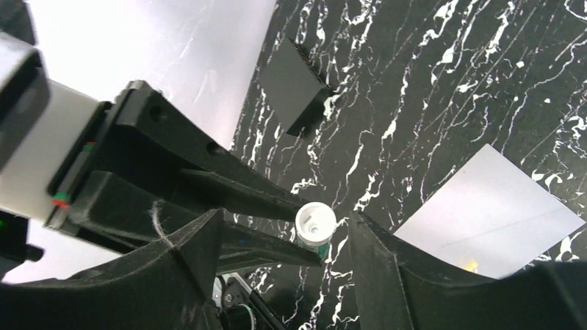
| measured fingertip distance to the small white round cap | 2 cm. |
